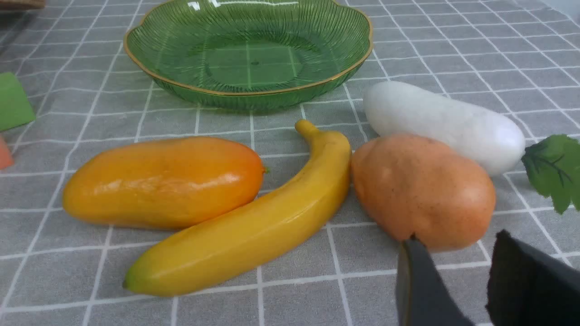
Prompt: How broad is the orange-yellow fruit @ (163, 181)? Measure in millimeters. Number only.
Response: 57

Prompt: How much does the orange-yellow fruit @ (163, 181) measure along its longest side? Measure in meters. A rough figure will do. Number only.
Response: 0.12

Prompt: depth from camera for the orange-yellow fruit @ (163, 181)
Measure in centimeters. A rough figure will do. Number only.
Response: 24

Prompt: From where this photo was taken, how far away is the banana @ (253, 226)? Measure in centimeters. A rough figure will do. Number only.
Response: 24

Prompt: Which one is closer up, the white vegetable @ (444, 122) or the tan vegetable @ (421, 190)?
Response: tan vegetable

